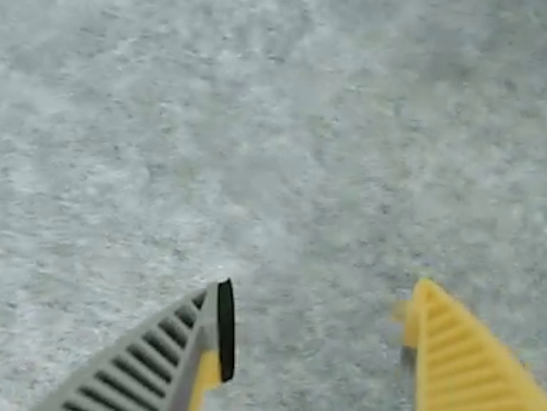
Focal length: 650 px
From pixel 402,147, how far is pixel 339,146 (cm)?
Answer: Estimated: 1.9 centimeters.
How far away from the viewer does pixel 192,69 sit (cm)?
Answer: Depth: 18.3 centimeters.
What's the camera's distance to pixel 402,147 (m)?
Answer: Roughly 0.197 meters.
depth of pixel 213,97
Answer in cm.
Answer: Depth: 18.7 centimeters.
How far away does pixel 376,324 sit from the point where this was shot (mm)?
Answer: Somewhere near 229 millimeters.
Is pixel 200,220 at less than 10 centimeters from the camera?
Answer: no
